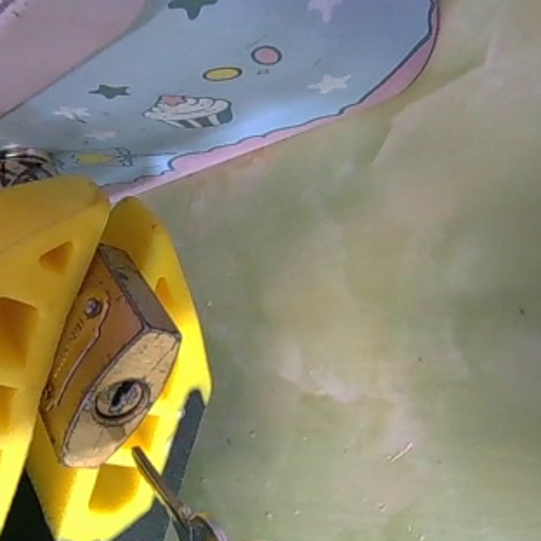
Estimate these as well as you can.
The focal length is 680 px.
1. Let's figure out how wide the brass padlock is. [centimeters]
2 cm.
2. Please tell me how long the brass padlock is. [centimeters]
3 cm.
